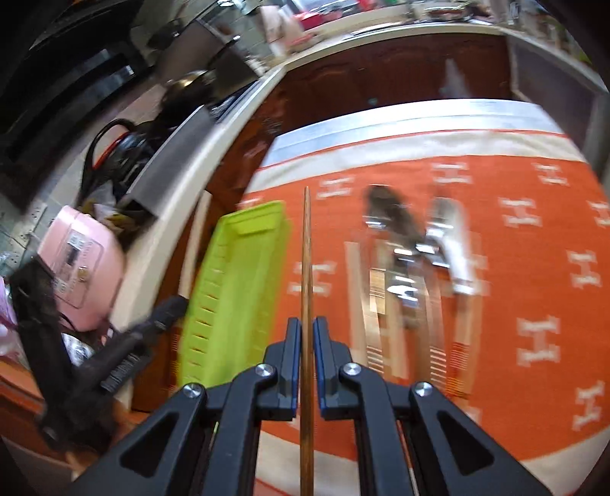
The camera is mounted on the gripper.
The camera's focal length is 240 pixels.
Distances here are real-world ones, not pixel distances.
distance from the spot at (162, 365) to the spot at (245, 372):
15.6 inches
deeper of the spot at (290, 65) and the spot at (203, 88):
the spot at (290, 65)
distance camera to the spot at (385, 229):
10.1 inches
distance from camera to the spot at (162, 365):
13.7 inches
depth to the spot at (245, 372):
3.0 inches
